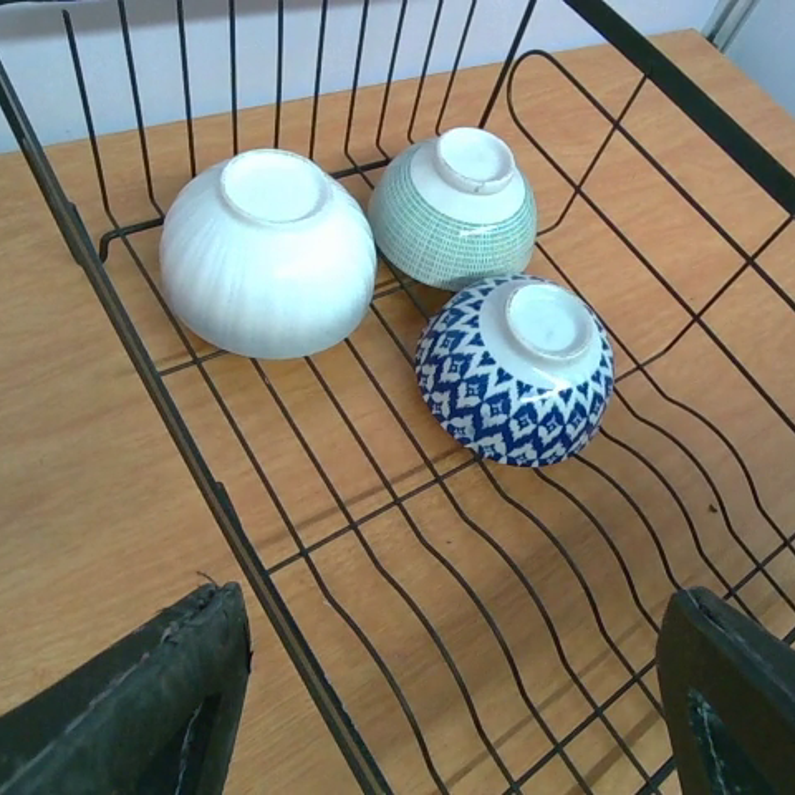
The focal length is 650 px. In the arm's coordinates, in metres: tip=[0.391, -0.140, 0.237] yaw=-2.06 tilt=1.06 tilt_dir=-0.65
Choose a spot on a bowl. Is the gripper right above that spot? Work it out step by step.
Bowl: at (267, 252)
Going straight down, the gripper lands at: (314, 752)
Offset right in the image ≈ -0.055 m
Offset up in the image ≈ 0.204 m
Image right, in the arm's axes = (cos(yaw), sin(yaw)) = (cos(-2.06), sin(-2.06)) = (-0.470, -0.883)
Image up, in the arm's axes = (-sin(yaw), cos(yaw)) = (0.883, -0.470)
Move = offset right × image right + offset up × image up = -0.055 × (-0.470, -0.883) + 0.204 × (0.883, -0.470) = (0.206, -0.047) m
Target = tip + move = (0.391, -0.140) + (0.206, -0.047) = (0.597, -0.187) m
Distance to move = √(0.206² + (-0.047)²) = 0.211 m
Lined up (within 0.02 m)? 0.211 ≥ 0.02, so no
